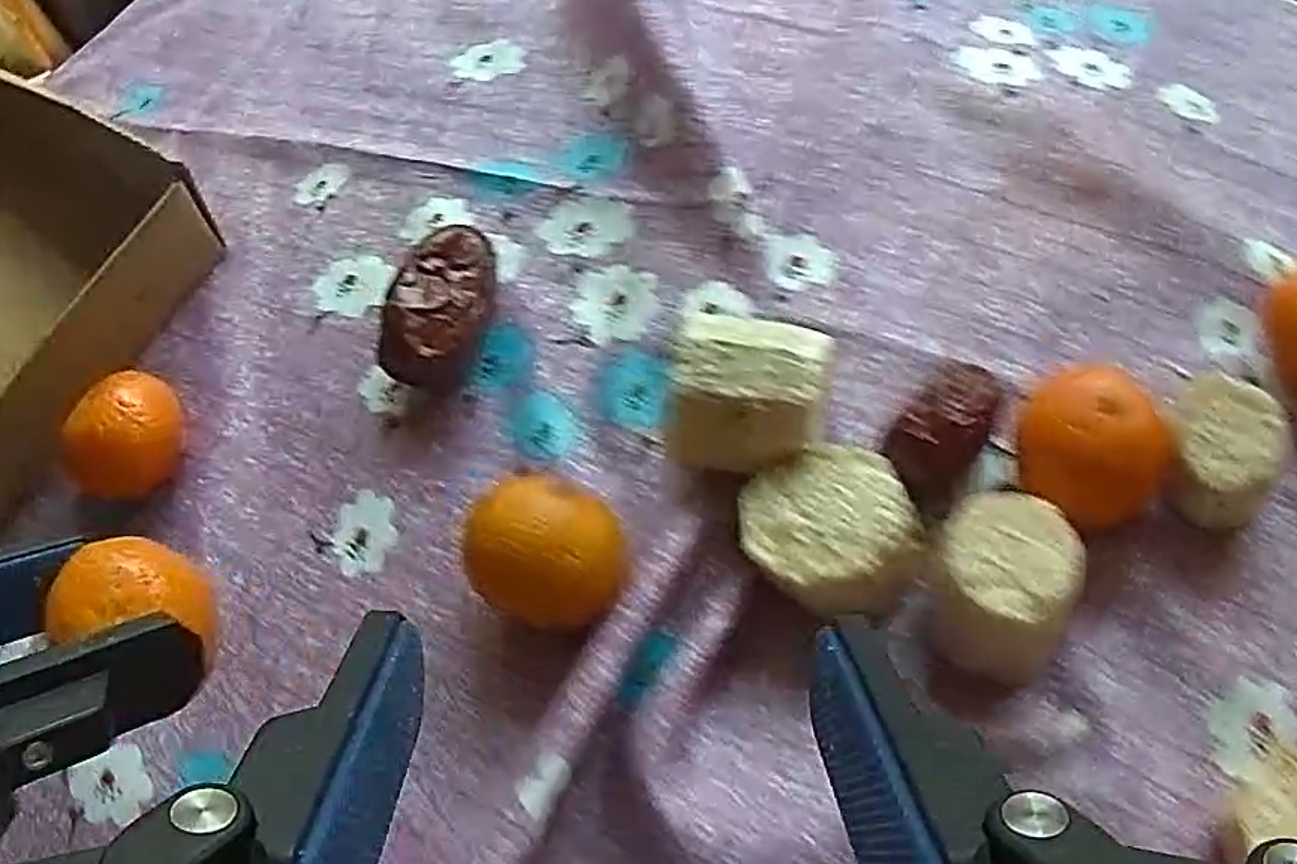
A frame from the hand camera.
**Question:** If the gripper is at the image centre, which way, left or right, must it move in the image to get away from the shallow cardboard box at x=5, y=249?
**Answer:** Right.

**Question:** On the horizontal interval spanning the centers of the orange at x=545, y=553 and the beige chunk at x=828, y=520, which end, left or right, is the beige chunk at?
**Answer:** Right.

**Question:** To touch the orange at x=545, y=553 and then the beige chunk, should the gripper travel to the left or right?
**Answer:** Right.

